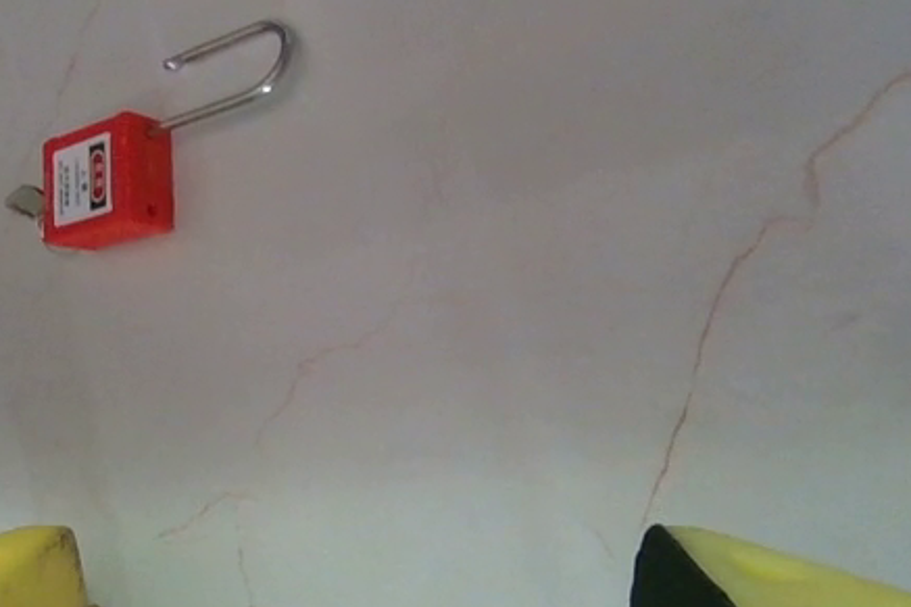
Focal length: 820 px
What is the lateral distance, with direction, from the gripper tips to the red padlock at column 107, row 192? [centimetres] Round it.
Answer: Left by 8 centimetres.
Given the gripper's current pointing direction, how far ahead of the fingertips is the red padlock at column 107, row 192? [centimetres] Round it.
Answer: 18 centimetres.
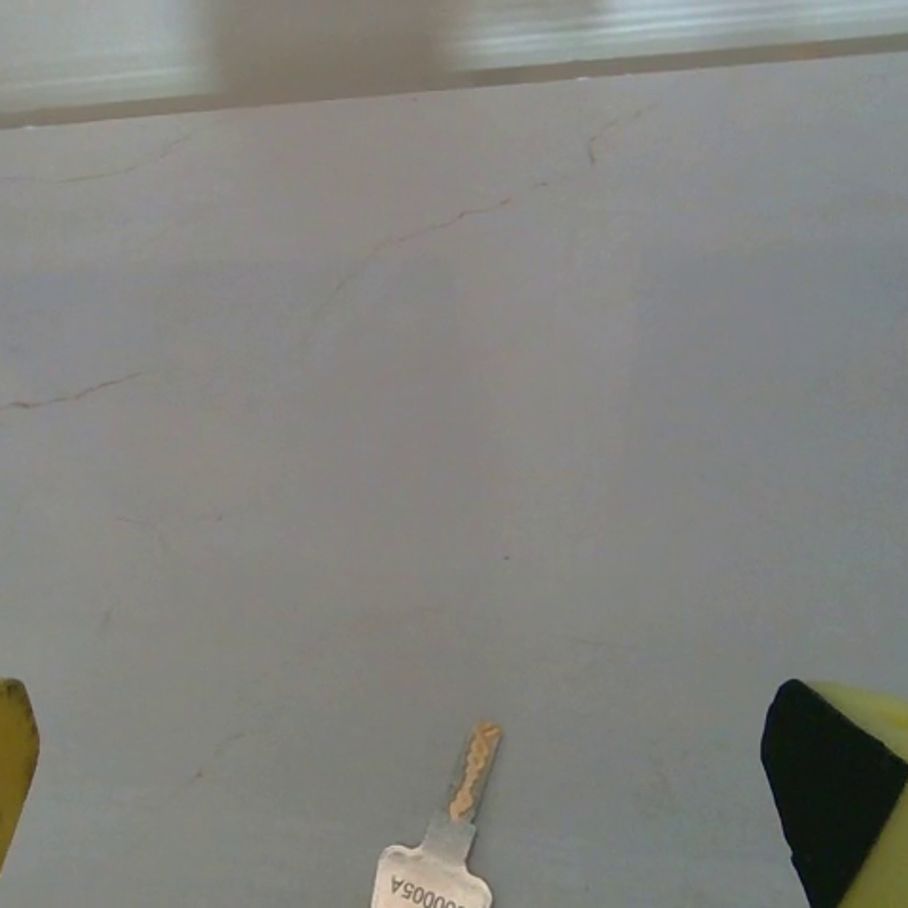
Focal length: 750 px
Given the gripper's current pointing direction, how far ahead of the fingertips is the key? [centimetres] Round it.
Answer: 3 centimetres.
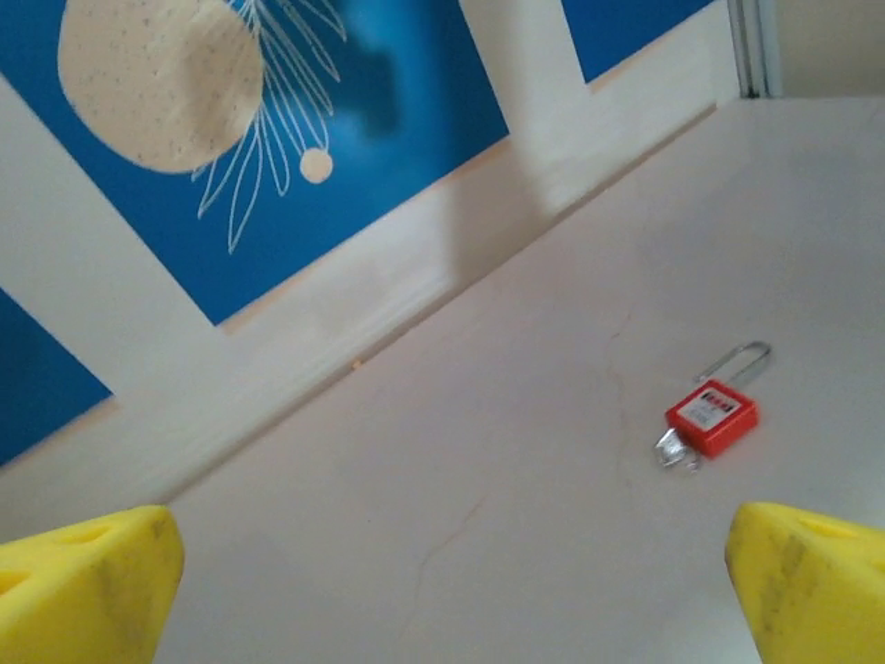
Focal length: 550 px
Given the gripper's current pointing direction, how far ahead of the fingertips is the white label? [centimetres] Round it.
Answer: 24 centimetres.
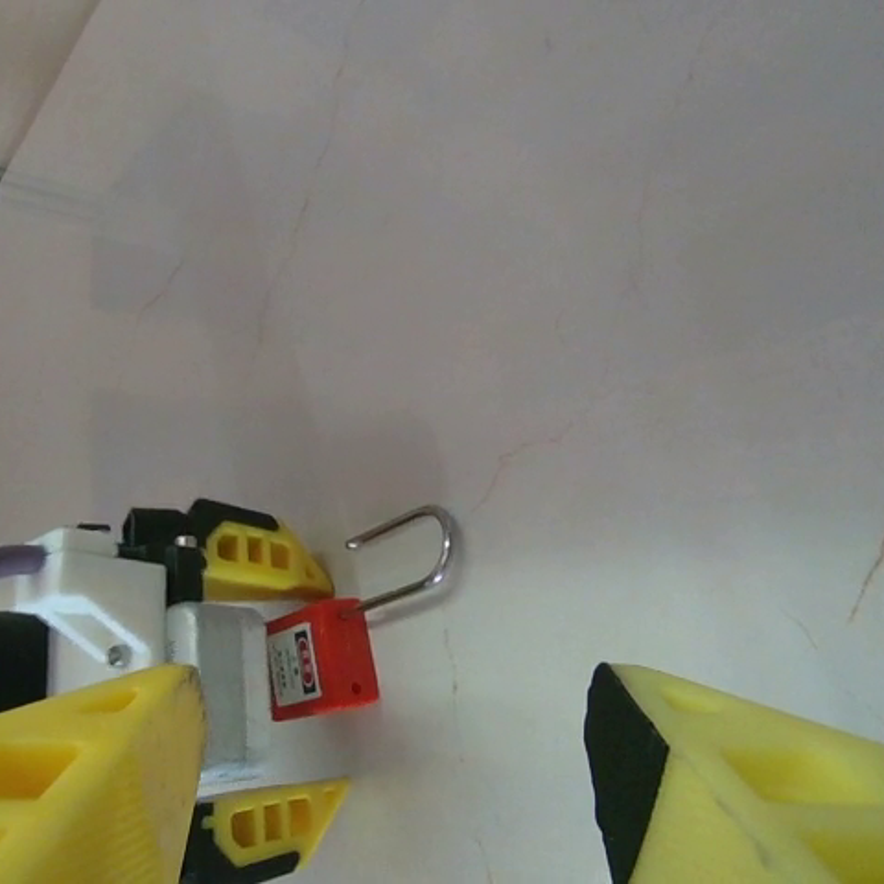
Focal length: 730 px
Given the gripper's current pointing direction, how far ahead of the fingertips is the padlock at column 321, row 645? [centimetres] Round it.
Answer: 13 centimetres.
